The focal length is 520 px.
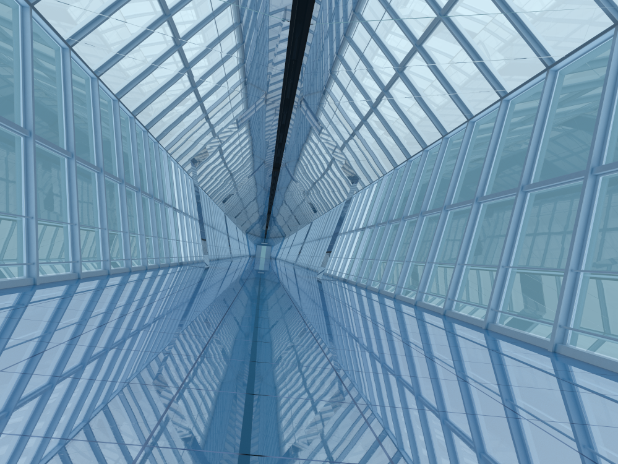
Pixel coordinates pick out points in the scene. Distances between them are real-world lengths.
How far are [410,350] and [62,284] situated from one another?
5734 millimetres

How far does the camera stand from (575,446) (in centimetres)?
310

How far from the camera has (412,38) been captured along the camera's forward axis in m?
7.03

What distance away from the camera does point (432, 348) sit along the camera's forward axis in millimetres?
6155

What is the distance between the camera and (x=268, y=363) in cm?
437

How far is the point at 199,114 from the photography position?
13.2m

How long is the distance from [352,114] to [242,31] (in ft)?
15.8

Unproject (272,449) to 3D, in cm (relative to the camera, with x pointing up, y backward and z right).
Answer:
(-86, -256, -15)

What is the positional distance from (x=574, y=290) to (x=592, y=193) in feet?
4.15

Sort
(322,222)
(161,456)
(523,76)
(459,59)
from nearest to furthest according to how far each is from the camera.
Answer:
(161,456) < (459,59) < (523,76) < (322,222)

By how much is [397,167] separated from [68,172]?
43.9ft

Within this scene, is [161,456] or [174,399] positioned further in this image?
[174,399]

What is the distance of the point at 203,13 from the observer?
6.69 m

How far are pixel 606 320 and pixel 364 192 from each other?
68.6ft

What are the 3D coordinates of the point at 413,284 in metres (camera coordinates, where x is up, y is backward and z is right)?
(-2.45, -28.12, 5.20)

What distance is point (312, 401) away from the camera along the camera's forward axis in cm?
340

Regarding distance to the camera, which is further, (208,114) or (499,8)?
(208,114)

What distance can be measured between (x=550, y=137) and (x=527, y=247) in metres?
9.25

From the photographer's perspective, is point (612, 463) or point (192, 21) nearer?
point (612, 463)

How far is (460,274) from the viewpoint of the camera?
10965mm

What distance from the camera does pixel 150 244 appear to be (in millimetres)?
30109

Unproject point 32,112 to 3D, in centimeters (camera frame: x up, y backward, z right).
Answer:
(190, -842, -455)

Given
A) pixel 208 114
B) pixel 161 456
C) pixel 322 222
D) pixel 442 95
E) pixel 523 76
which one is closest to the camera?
pixel 161 456
